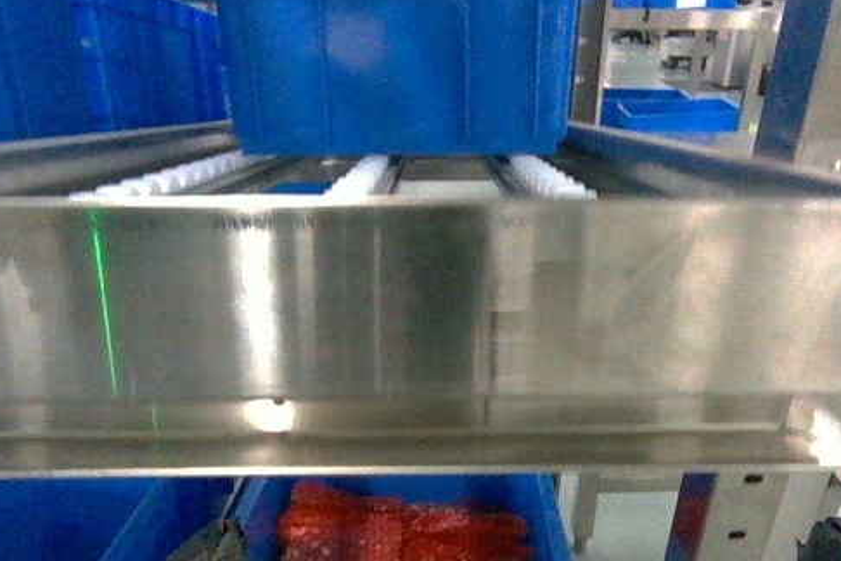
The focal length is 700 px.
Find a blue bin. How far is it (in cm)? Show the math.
Pixel: (341, 56)
Edges: (227, 53), (571, 53)
Apparent span = 571 − 227 = 344 px
True span ≈ 31.4 cm
Depth = focal length × true span / apparent span = 700 × 31.4 / 344 = 63.9 cm
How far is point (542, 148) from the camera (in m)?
0.68
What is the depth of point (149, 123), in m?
0.79
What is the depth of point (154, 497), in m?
0.79
